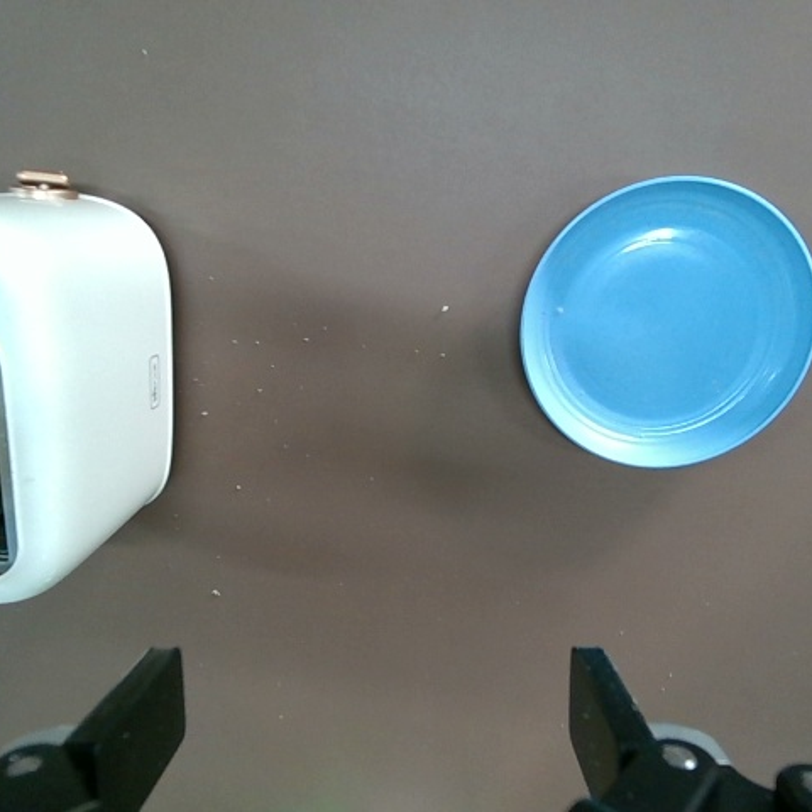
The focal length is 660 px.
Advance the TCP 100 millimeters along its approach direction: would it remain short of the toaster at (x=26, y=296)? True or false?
true
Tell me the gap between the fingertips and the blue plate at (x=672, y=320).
approximately 36.9 centimeters
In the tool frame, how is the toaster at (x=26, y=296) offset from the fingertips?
18.2 centimeters to the left, 10.5 centimeters up, 16.2 centimeters forward
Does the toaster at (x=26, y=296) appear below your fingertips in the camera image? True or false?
false
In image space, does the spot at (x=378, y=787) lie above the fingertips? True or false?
false
